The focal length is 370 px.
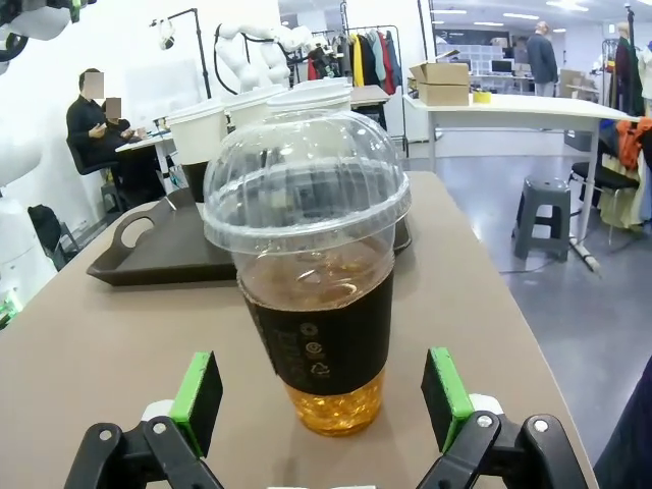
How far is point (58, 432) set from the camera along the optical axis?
211 millimetres

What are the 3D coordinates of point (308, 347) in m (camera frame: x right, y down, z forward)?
(-0.008, 0.040, 0.157)

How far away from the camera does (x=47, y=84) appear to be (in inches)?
90.25

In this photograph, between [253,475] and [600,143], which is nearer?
[253,475]

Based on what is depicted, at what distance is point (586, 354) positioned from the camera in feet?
3.972

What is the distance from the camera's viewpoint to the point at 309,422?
209 mm

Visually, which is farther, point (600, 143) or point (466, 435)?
point (600, 143)

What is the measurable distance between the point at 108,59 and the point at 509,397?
13.711ft

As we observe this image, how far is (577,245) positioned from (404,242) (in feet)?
6.772

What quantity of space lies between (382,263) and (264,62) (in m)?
2.434

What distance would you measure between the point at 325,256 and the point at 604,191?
2783mm

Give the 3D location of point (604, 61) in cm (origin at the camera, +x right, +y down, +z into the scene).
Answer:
(354.9, -247.2, 326.0)

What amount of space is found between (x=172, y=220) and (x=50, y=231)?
7.859 ft

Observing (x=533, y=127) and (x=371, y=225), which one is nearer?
(x=371, y=225)

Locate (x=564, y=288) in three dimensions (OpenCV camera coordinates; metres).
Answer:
(1.202, 0.171, 1.593)

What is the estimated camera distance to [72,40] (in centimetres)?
243.1

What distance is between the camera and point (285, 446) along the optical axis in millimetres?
205

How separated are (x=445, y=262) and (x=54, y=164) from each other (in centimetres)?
345.4

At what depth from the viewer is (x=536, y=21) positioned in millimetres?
4120

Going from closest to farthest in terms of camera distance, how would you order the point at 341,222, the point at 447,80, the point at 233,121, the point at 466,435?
the point at 466,435 → the point at 341,222 → the point at 233,121 → the point at 447,80

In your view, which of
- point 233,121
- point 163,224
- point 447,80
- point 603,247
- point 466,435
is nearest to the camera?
point 466,435

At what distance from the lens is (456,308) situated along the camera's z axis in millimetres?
299

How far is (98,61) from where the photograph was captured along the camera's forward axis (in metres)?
2.819
